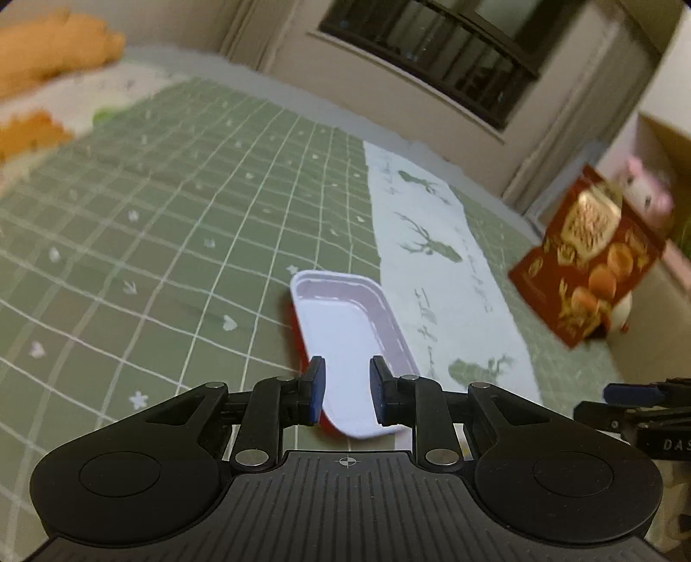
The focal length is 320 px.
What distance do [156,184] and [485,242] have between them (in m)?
0.729

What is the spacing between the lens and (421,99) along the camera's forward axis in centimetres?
175.4

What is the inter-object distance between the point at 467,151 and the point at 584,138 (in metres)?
0.871

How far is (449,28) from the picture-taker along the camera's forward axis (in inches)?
58.95

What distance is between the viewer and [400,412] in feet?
0.334

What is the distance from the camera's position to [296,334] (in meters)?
0.310

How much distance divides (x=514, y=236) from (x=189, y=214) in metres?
0.976

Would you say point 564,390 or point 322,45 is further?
point 322,45

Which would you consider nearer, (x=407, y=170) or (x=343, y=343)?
(x=343, y=343)

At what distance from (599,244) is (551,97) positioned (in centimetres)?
175.8

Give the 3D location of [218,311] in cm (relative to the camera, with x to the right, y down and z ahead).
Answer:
(-12.0, 2.3, 28.2)

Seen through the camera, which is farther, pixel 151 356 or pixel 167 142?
pixel 167 142

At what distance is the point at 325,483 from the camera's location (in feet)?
0.172

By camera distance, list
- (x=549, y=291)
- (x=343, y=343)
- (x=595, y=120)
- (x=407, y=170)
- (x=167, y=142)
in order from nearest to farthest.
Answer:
(x=343, y=343)
(x=167, y=142)
(x=549, y=291)
(x=407, y=170)
(x=595, y=120)

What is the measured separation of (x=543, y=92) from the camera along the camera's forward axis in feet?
5.171

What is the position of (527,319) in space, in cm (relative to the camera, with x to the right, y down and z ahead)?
(37.5, 6.9, 59.6)

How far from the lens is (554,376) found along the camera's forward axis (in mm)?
499

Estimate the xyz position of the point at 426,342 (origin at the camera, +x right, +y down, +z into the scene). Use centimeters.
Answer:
(10.0, 7.1, 39.6)

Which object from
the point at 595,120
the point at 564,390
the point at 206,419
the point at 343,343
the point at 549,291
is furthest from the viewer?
the point at 595,120

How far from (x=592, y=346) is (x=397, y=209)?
67.6cm

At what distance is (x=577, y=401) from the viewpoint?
0.481 meters

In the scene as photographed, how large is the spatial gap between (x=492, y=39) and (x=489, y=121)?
1.968 ft

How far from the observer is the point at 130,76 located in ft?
1.809
